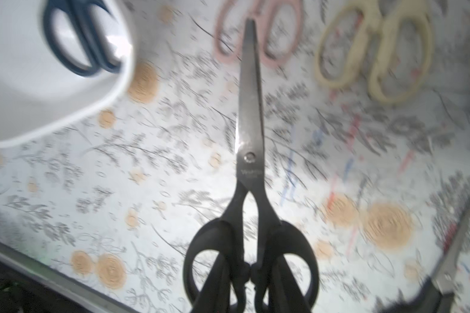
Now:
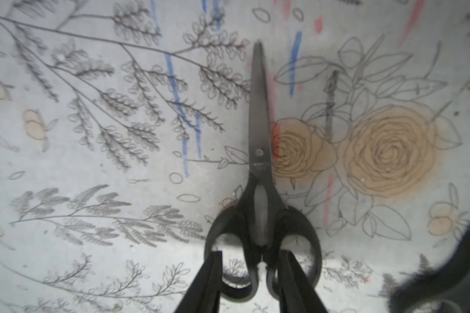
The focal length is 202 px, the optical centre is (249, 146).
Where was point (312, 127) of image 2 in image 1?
[350, 200]
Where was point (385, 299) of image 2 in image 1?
out of view
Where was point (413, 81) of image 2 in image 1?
[400, 192]
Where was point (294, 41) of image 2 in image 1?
[349, 161]
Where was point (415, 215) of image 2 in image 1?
[397, 262]
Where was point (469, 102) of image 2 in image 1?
[426, 209]
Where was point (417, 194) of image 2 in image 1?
[399, 250]
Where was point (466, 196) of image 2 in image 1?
[425, 259]
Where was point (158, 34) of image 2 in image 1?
[290, 141]
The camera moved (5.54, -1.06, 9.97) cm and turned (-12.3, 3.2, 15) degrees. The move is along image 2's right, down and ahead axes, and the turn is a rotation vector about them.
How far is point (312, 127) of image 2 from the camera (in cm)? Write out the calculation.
In image 1: (350, 200)
Lens distortion: small
Corrected for the turn = (350, 200) rotated by (12.3, -3.2, -15) degrees = (339, 130)
Shift in x = 339 - 312 = 27 px
Pixels from centre = 339 - 249 = 90 px
Depth = (focal length * move right - pixels from centre * move ahead) / shift = (202 * 5.54 - 90 * 9.97) / 27 = (1119.08 - 897.3) / 27 = 221.78 / 27 = 8.2 cm
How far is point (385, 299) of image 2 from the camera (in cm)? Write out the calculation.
In image 1: out of view, so can't triangulate
Estimated depth ≈ 11.0 cm
